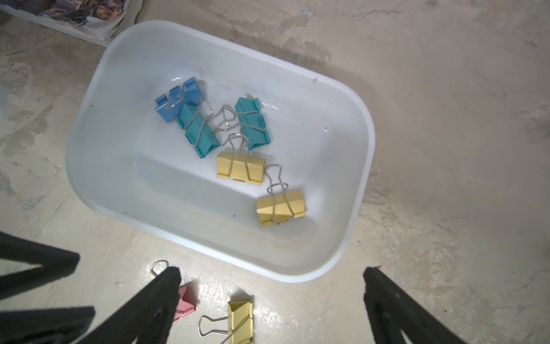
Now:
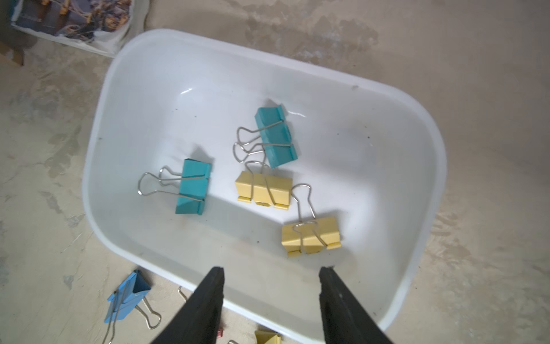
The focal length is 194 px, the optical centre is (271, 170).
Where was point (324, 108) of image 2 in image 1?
[292, 101]
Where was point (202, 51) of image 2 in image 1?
[197, 43]
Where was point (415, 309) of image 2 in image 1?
[363, 266]
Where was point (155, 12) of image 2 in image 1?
[147, 11]
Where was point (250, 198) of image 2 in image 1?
[228, 174]
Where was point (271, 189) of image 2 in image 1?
[248, 164]
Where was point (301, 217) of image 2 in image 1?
[272, 192]
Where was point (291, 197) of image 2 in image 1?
[264, 175]
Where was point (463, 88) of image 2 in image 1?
[388, 97]
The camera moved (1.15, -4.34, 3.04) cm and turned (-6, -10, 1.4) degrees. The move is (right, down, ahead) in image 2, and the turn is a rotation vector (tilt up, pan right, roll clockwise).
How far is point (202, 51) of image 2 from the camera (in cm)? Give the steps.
In image 1: (197, 43)
Lens distortion: small, but non-square pixels can throw off triangulation
Depth: about 14.4 cm
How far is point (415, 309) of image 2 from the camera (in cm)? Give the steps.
In image 1: (363, 266)
Lens distortion: small, but non-square pixels can throw off triangulation
Depth: about 17.9 cm
